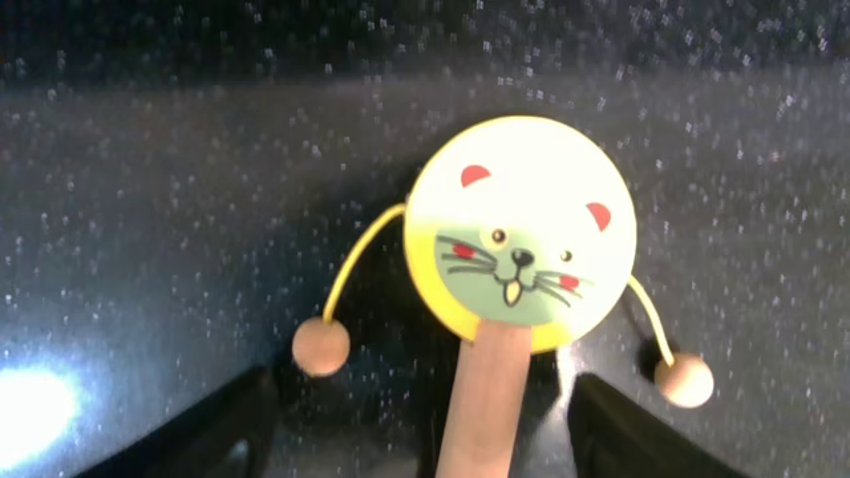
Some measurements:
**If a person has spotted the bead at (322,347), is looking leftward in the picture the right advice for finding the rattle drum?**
No.

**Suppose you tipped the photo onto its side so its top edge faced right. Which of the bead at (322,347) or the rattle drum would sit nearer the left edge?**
The bead.

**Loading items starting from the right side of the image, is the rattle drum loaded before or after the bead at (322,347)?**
Before.

